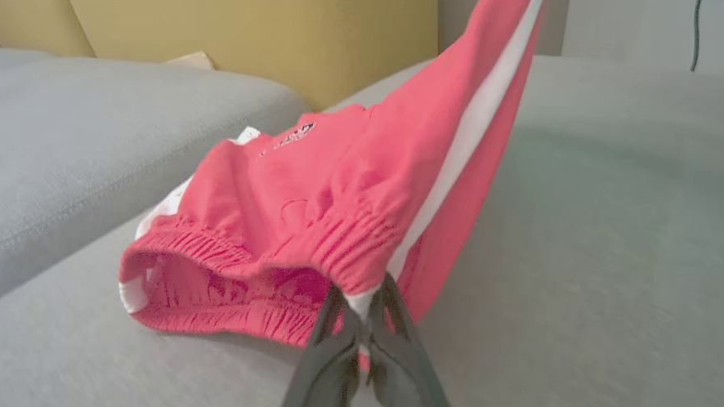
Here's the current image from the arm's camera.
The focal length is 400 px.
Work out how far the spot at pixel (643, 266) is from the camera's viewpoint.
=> Its depth is about 21.8 cm.
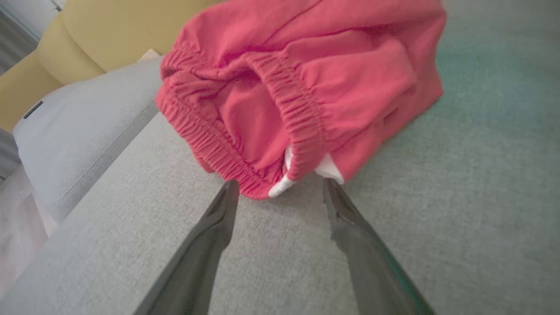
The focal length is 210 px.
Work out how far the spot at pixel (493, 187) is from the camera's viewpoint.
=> Its depth is about 10.9 cm.
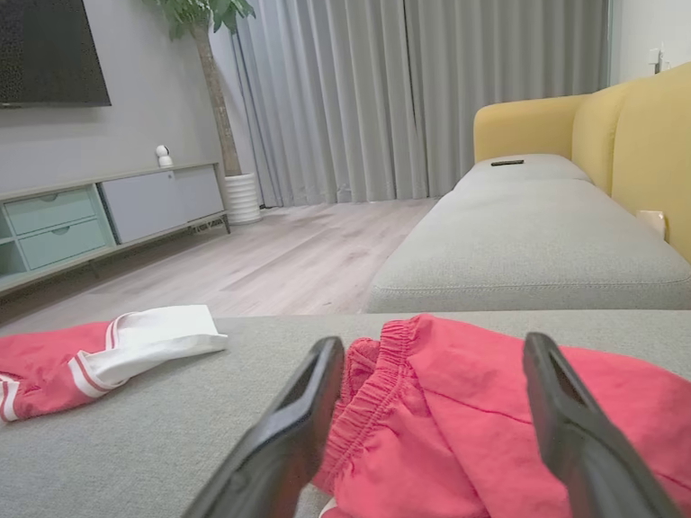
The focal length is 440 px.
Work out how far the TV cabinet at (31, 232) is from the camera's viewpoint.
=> Its depth is about 219.0 cm.
